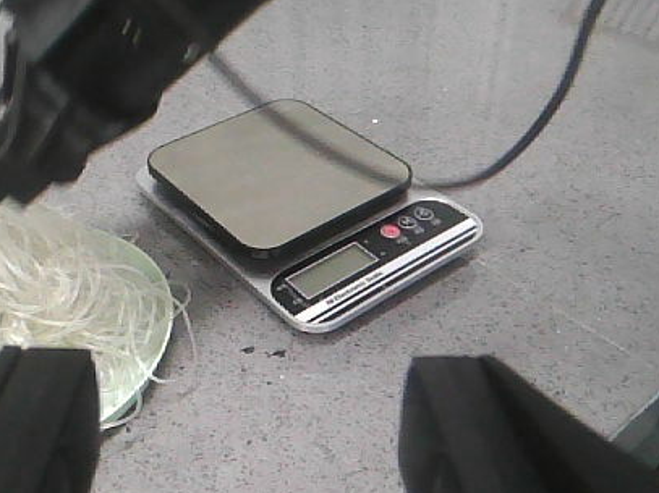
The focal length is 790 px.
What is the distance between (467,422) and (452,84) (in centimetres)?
61.4

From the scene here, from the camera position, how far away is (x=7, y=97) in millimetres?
308

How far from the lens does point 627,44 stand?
741 mm

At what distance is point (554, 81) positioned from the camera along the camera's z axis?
687 mm

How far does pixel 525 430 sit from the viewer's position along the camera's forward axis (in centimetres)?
9.5

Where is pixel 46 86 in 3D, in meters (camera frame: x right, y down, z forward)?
(-0.109, -0.062, 0.297)

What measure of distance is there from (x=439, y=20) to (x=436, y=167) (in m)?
0.27

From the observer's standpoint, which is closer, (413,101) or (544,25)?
(413,101)

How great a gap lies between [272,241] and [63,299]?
0.13 m

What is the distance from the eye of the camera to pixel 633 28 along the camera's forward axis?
2.522 ft

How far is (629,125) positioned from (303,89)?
0.26 m

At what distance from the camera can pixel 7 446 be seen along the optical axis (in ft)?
0.29

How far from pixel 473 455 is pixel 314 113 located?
19.50 inches

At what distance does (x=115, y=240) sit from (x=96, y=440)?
38.3 centimetres

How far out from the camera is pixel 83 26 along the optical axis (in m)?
0.28

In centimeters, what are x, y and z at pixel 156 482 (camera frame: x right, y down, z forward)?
(-8.2, 11.2, 37.6)

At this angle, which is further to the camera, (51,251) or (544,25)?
(544,25)

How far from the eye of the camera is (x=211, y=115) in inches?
25.42

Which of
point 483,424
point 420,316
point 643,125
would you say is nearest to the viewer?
point 483,424

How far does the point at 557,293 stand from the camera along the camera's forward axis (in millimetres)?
482

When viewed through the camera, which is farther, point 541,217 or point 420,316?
point 541,217

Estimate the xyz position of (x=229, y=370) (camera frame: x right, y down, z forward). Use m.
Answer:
(-0.054, 0.068, 0.429)

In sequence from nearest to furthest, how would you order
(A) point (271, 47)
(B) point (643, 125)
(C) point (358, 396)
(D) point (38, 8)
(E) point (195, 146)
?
(D) point (38, 8) < (C) point (358, 396) < (E) point (195, 146) < (B) point (643, 125) < (A) point (271, 47)
